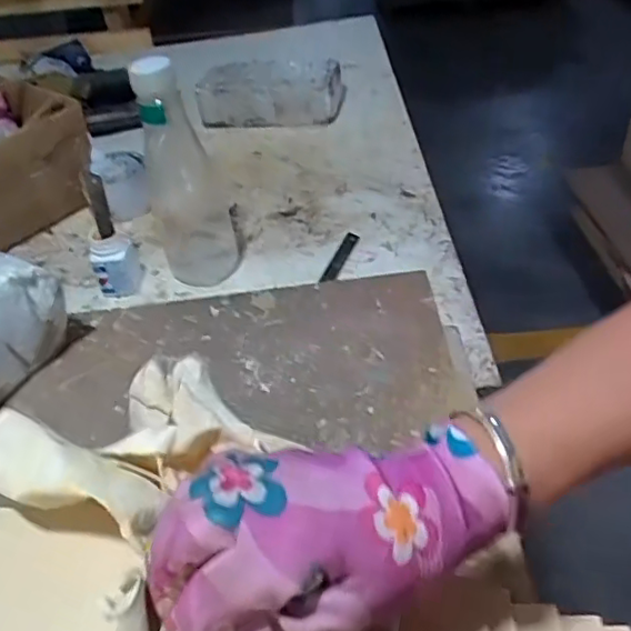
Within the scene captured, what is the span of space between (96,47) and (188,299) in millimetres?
1004

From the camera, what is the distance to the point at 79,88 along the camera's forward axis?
1108mm

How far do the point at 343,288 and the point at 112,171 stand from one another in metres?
0.365

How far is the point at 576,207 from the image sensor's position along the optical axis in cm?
206.2

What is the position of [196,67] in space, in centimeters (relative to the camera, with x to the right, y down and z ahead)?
(-23.5, -48.9, 131.9)

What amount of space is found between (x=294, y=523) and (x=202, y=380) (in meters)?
0.154

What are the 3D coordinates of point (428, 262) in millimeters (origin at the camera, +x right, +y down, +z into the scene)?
(115, -54, 686)

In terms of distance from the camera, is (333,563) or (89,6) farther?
(89,6)

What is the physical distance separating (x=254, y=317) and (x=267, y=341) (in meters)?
0.041

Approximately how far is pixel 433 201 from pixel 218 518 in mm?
618

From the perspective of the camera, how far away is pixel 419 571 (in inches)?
10.03

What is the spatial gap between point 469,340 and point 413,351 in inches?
2.34

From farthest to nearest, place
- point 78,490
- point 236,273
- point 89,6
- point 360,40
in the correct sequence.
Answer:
point 89,6 > point 360,40 > point 236,273 > point 78,490

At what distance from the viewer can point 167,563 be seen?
245mm

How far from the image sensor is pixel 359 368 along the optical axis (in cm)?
57.4

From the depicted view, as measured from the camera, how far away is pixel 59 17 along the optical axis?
139.2 centimetres

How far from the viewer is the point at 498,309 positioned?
1835mm

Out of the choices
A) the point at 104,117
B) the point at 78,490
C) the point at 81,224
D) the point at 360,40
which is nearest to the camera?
the point at 78,490

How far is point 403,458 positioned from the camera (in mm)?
287

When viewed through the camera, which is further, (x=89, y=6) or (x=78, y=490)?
(x=89, y=6)

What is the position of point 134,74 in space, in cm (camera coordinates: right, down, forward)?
(-16.0, -21.3, 59.3)

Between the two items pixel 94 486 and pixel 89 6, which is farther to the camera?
pixel 89 6
